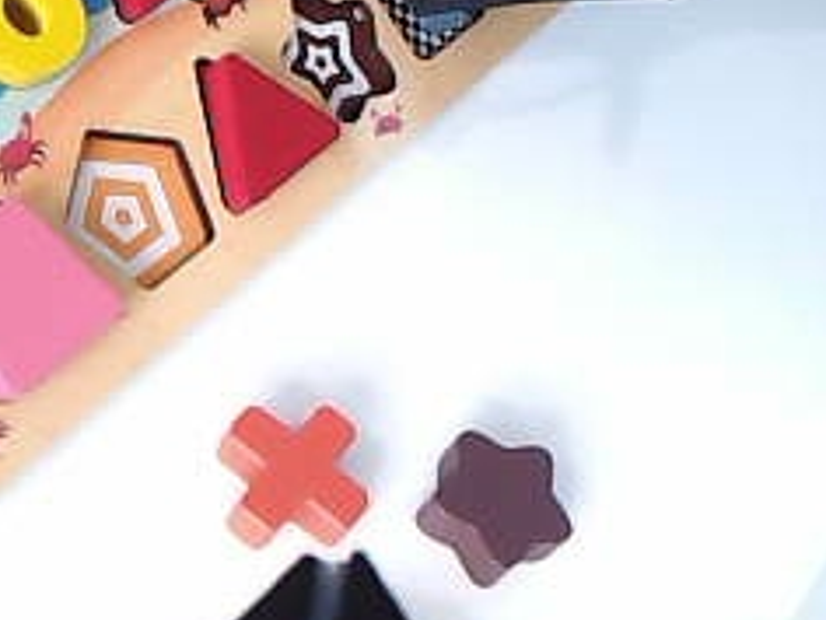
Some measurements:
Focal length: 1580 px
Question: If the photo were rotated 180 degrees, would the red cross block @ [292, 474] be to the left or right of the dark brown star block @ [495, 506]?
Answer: right

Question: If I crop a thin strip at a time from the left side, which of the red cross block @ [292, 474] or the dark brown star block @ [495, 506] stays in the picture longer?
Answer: the dark brown star block

